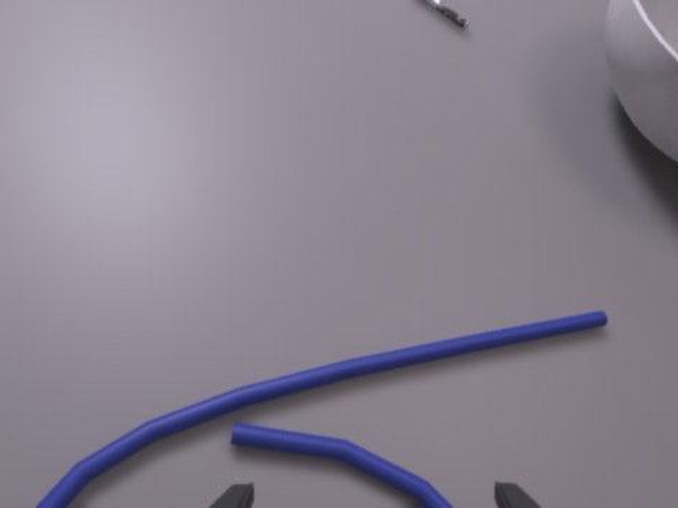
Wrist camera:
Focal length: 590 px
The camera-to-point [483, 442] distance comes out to 20 cm.
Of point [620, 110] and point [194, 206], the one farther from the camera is point [620, 110].
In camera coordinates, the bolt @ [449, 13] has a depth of 31 cm.
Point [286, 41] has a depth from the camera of 28 cm.
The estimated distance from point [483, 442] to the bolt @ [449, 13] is 22 cm.
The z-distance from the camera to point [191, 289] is 21 cm.
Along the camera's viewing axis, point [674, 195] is 28 cm out.
